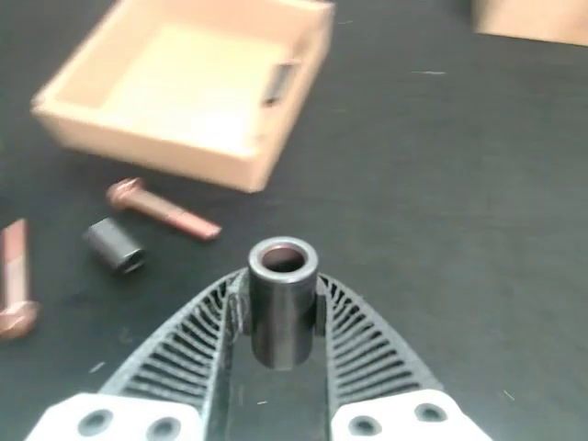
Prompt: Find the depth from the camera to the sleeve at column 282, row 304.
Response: 4.4 inches

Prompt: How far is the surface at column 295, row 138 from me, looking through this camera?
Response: 12.4 inches

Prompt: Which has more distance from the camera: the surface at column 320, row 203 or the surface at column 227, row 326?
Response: The surface at column 320, row 203

